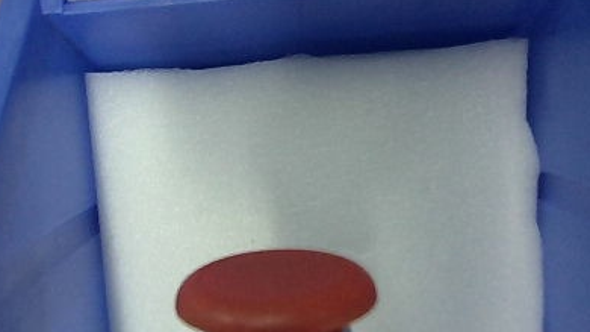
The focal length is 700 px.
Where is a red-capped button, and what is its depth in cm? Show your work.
Position in the image: (273, 303)
Edge pixels: (177, 303), (374, 303)
Size in pixels = 374 − 177 = 197 px
True size ≈ 4.3 cm
Depth = focal length × true size ÷ size in pixels = 700 × 4.3 ÷ 197 = 15.3 cm
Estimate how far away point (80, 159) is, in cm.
26.4
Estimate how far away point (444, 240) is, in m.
0.273
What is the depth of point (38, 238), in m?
0.221
